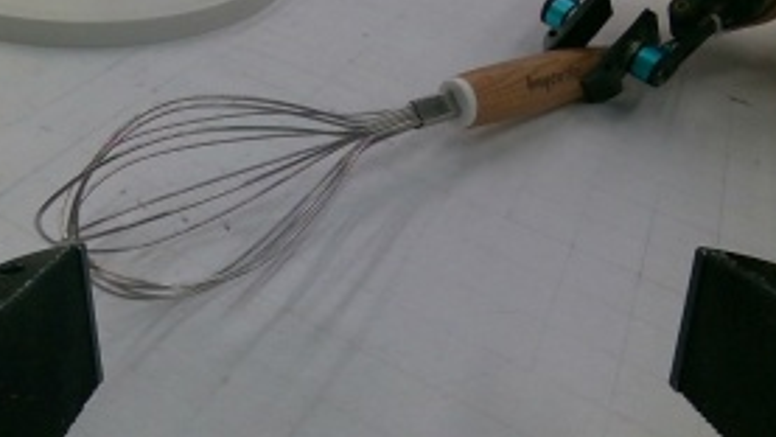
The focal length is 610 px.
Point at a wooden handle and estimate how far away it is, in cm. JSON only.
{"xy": [508, 91], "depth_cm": 25.0}
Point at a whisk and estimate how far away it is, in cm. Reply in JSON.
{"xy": [222, 169], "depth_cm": 22.4}
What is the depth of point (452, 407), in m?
0.17
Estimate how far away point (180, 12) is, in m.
0.28
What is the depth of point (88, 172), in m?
0.21
